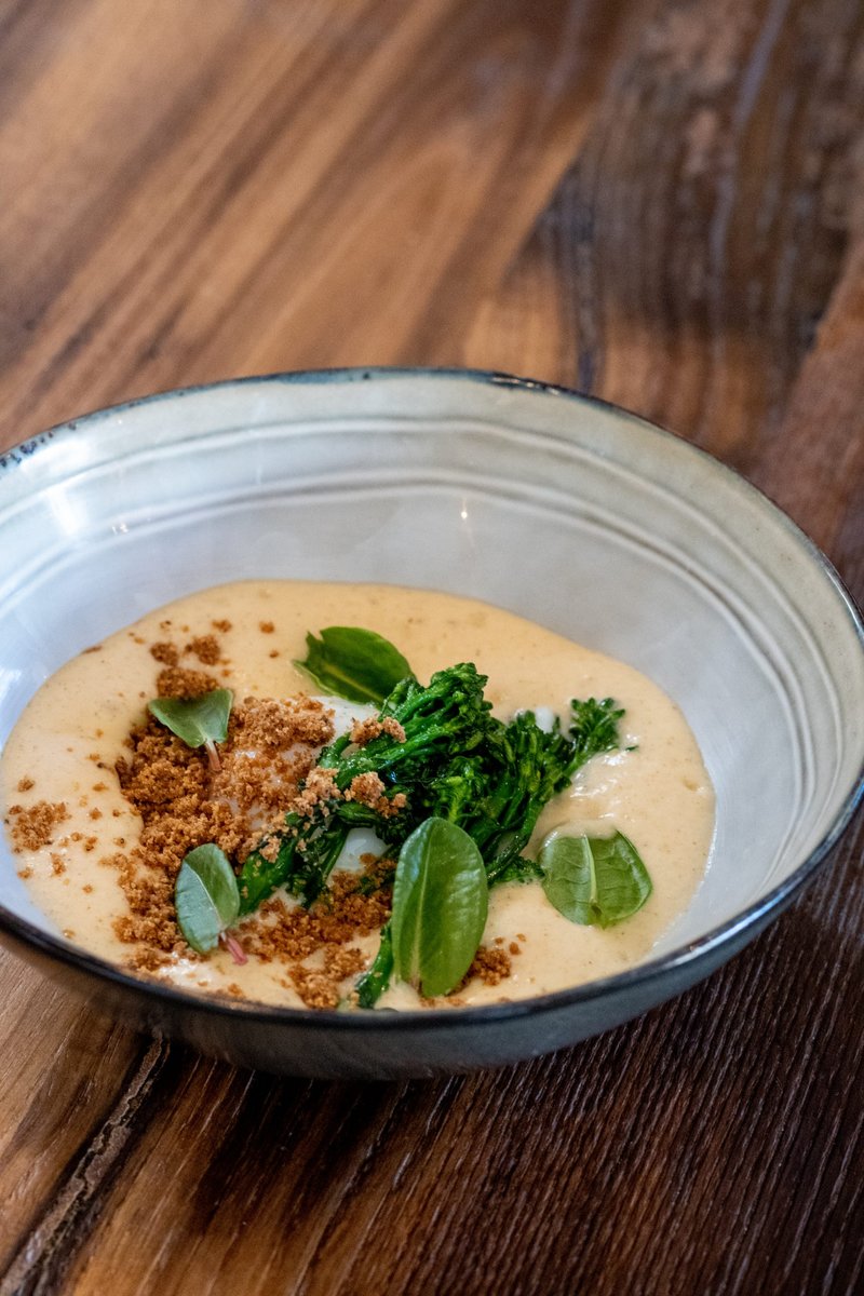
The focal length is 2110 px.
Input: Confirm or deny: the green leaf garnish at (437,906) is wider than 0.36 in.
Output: Yep
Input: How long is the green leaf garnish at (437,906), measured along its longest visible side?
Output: 1.6 in
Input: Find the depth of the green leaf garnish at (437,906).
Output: 18.7 in
